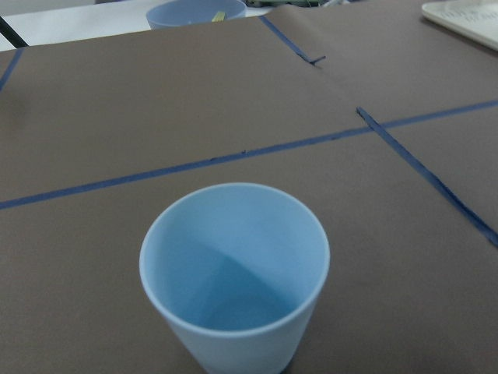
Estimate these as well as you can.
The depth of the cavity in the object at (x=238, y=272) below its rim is 7.5 centimeters.
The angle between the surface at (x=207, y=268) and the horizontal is 73 degrees.
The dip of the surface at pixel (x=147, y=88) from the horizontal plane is 0 degrees.
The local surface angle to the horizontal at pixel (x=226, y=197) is 77 degrees.
